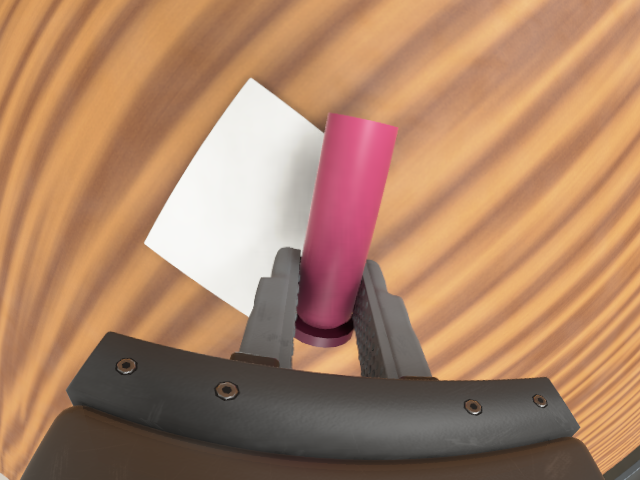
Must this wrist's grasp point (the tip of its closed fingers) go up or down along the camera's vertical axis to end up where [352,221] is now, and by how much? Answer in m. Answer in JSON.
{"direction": "up", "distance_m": 0.021}

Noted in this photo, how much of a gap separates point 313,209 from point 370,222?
0.84 inches

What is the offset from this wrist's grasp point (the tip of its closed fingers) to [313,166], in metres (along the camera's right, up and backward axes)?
(-0.006, 0.054, -0.018)

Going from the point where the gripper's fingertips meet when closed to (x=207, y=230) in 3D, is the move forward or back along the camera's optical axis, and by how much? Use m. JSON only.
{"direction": "forward", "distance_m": 0.032}

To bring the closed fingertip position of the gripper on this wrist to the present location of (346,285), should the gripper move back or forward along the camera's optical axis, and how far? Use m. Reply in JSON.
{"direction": "back", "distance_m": 0.028}

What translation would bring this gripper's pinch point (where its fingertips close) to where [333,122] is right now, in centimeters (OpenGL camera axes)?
(0.2, 5.5, 4.5)

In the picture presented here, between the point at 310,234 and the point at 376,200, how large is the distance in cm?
2.8

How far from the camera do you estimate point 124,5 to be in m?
0.132

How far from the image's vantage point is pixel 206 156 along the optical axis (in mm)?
167

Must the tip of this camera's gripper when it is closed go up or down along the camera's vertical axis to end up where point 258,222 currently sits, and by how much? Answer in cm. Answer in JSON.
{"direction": "up", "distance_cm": 2.5}

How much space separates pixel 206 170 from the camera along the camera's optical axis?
17.0 cm

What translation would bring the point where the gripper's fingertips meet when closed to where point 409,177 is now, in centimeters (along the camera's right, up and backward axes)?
(4.7, 5.0, -2.4)

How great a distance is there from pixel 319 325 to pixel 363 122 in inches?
3.14

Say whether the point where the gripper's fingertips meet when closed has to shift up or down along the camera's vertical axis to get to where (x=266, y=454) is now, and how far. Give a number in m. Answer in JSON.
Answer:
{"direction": "down", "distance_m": 0.020}

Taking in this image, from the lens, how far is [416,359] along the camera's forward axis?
0.293 ft

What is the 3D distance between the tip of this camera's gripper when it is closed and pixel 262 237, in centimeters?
5.2

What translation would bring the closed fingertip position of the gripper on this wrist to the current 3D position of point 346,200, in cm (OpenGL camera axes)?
(0.6, 2.8, 4.1)

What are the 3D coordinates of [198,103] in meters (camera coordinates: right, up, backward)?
(-0.066, 0.074, -0.158)

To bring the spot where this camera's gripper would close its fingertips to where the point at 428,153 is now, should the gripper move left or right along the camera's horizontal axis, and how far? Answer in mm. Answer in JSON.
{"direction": "right", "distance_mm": 57}

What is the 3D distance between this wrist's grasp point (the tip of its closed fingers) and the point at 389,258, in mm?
58
